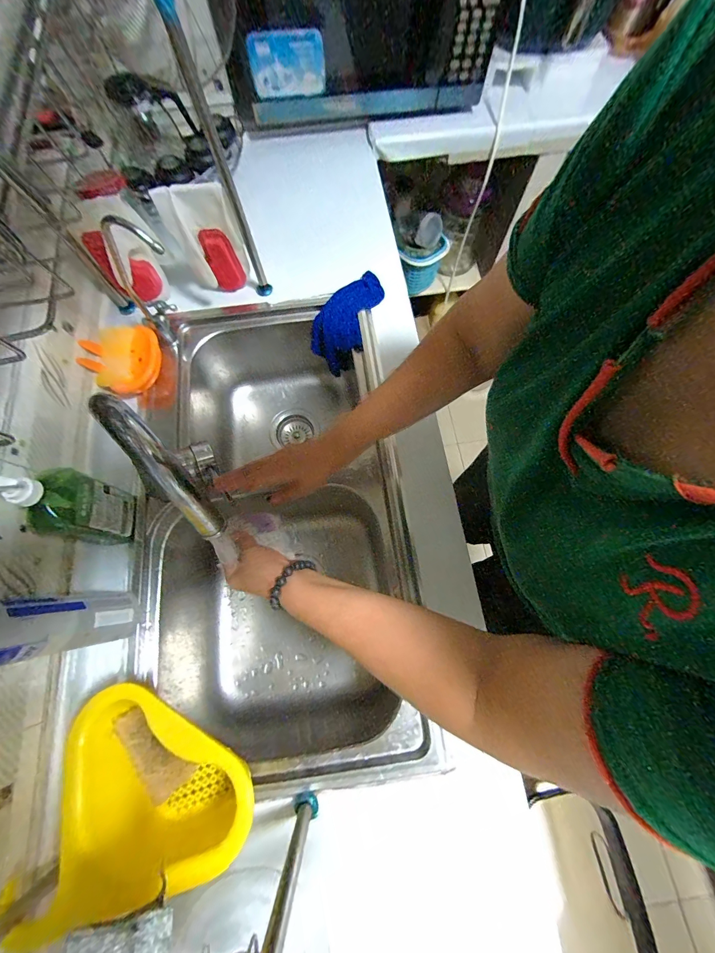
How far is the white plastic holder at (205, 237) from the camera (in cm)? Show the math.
Endpoints: (181, 184), (235, 292)
Physical size ≈ 19.9 cm
Size in the image = √((235 - 181)² + (292 - 184)²) = 121 px
Focal length ≈ 340 px
Distance from the camera = focal length · physical size / size in the image = 340 · 19.9 / 121 = 55.9 cm
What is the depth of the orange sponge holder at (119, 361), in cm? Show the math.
Endpoints: (76, 361), (162, 361)
Physical size ≈ 14.8 cm
Size in the image = 162 - 76 = 86 px
Distance from the camera = focal length · physical size / size in the image = 340 · 14.8 / 86 = 58.5 cm
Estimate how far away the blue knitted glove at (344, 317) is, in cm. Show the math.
Endpoints: (377, 277), (321, 358)
Physical size ≈ 20.0 cm
Size in the image = √((377 - 321)² + (358 - 277)²) = 98 px
Distance from the camera = focal length · physical size / size in the image = 340 · 20.0 / 98 = 69.4 cm
